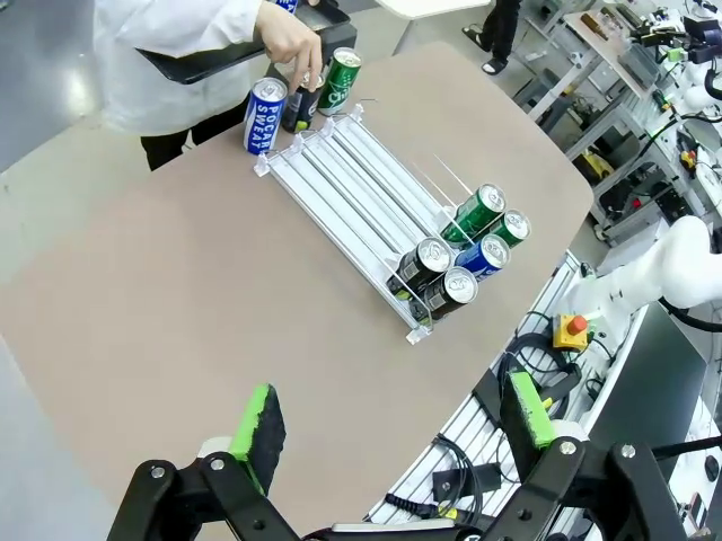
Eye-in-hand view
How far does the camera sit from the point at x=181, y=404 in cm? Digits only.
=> 48.6
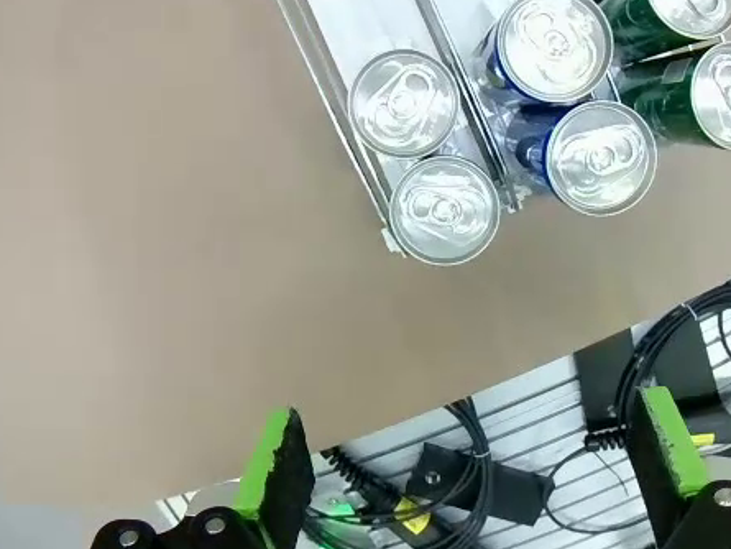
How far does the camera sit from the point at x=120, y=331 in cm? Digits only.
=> 45.5
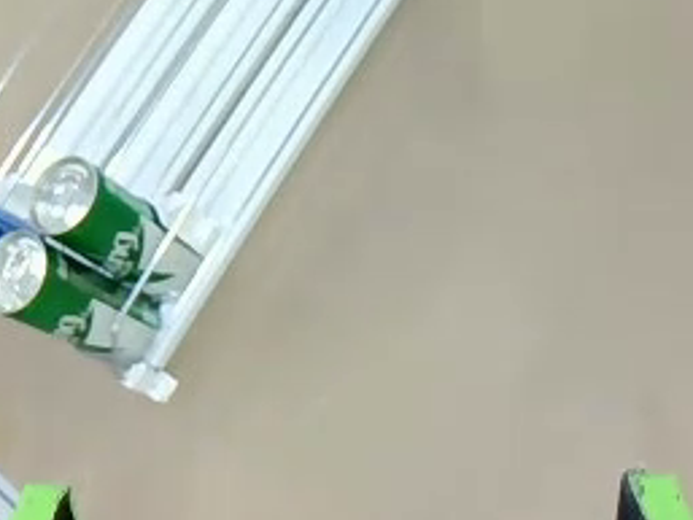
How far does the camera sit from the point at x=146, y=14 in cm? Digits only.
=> 80.0
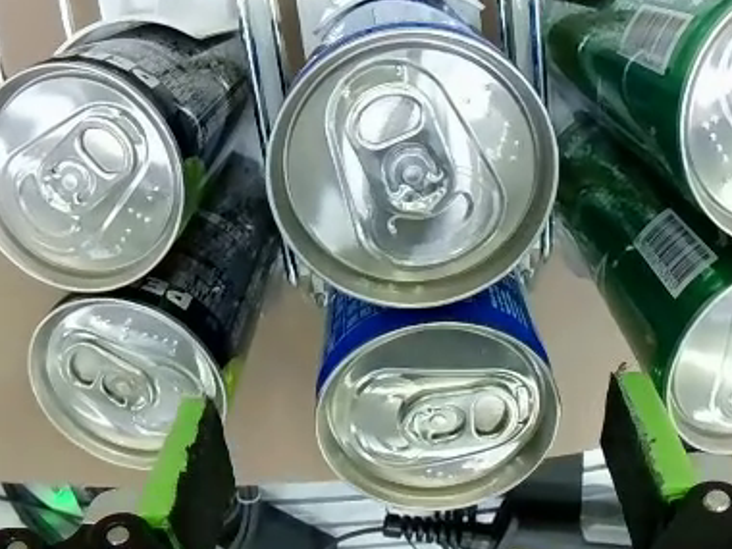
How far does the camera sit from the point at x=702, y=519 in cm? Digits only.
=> 9.5
